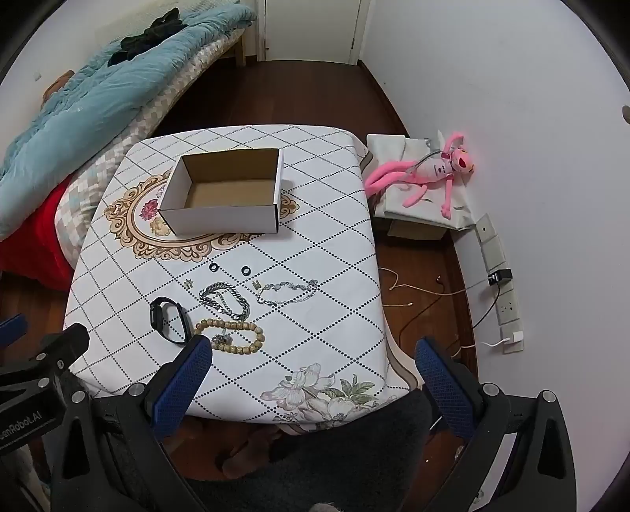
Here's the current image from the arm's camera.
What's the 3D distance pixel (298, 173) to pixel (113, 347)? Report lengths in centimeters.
43.6 centimeters
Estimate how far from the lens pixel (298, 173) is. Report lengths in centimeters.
42.0 centimeters
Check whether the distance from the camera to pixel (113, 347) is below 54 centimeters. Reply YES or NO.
YES
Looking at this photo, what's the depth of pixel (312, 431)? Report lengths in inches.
11.8 inches
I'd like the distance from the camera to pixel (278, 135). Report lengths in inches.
18.2 inches
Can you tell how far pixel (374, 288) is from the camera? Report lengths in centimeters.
34.2 centimeters
